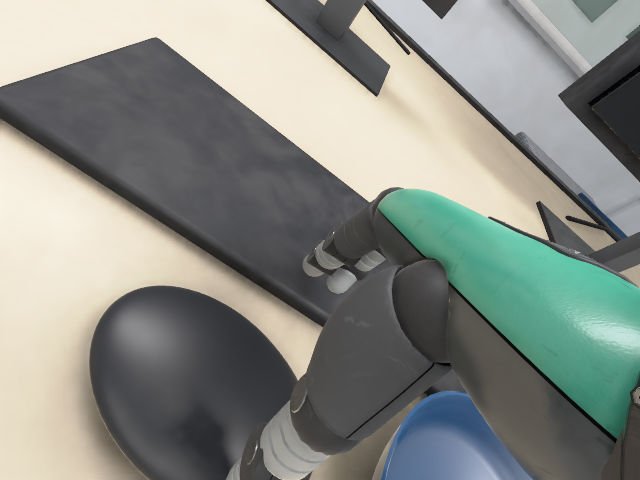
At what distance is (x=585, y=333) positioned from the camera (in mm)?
61

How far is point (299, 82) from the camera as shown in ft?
1.718

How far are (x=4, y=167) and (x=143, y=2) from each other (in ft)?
0.992

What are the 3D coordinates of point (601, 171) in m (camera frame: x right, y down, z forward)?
(2.211, -0.538, 2.617)

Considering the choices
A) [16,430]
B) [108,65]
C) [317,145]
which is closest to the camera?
[16,430]

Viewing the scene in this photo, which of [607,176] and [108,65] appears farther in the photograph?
[607,176]

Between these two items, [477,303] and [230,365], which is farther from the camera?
[230,365]

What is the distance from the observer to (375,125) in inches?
23.70

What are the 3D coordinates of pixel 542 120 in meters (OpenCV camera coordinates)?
(1.668, -0.896, 2.499)

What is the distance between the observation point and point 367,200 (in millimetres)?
452

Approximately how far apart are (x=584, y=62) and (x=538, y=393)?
2.952m

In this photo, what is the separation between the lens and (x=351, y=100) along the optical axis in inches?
23.65

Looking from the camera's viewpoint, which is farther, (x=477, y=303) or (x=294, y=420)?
(x=294, y=420)

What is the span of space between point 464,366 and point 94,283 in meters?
0.224

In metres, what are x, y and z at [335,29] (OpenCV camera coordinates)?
(0.032, -0.437, 0.692)

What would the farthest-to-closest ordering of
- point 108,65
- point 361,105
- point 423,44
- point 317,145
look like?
point 423,44 → point 361,105 → point 317,145 → point 108,65

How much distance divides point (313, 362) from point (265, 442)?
0.153 feet

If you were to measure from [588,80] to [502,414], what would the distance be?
2.606 feet

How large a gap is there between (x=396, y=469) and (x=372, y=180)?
0.354m

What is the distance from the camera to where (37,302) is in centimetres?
19.2

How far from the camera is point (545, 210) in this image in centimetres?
92.0

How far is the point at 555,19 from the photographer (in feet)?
6.813

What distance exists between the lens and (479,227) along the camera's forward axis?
0.097 meters
